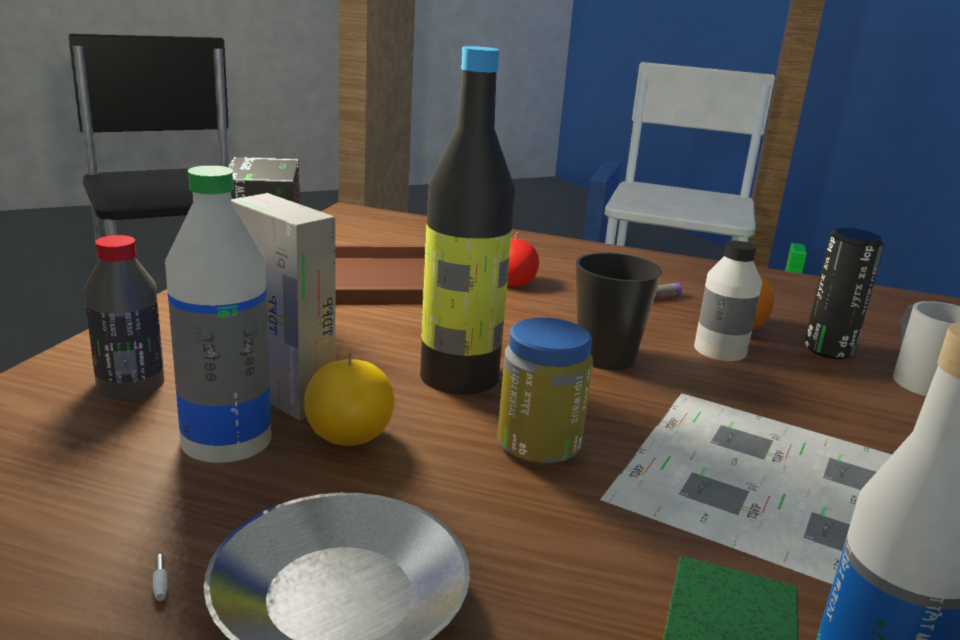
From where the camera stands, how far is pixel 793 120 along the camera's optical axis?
2730 millimetres

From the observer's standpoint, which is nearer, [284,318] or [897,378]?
[284,318]

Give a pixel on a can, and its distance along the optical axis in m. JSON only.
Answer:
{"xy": [843, 292], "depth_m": 0.861}

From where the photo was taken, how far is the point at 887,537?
0.375m

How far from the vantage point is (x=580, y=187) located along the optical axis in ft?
15.312

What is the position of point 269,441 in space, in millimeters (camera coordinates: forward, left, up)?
(663, 169, -97)

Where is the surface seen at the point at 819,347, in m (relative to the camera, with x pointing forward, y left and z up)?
(0.892, -0.366, -0.030)

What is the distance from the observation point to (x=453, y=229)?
27.61 inches

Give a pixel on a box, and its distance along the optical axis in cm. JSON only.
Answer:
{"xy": [295, 292], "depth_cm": 65.3}

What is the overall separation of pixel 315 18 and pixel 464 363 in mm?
3541

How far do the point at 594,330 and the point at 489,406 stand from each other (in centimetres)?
14.3

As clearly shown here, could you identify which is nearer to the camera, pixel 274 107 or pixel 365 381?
pixel 365 381

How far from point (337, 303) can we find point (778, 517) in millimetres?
527

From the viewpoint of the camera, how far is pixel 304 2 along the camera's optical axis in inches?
150.92

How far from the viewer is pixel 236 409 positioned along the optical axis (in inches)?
24.40

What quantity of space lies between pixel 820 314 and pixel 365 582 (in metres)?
0.596

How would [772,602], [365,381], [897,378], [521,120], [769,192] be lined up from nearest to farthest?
[772,602] → [365,381] → [897,378] → [769,192] → [521,120]

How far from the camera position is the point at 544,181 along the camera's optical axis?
4743 millimetres

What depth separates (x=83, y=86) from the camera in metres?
2.323
